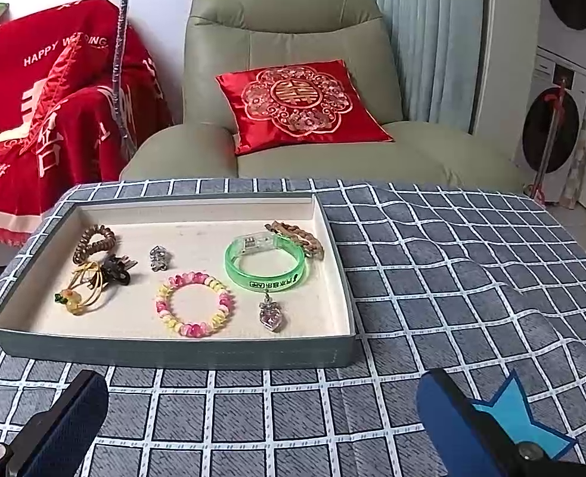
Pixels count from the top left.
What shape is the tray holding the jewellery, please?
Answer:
Rectangular
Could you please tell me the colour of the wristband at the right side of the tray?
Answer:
Bright green
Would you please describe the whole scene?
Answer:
A shallow tray holding several bracelets and small trinkets sits on a table covered with a dark grey cloth with a white grid pattern. Behind it are a greenish-grey armchair with a shiny red cushion and, to the left, a seat draped in red fabric with white lettering. Two dark gripper fingers show at the bottom edge, and a white appliance with a round door is at the far right.
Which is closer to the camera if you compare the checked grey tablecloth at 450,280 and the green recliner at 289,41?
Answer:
The checked grey tablecloth
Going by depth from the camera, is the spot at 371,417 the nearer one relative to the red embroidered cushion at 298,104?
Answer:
Yes
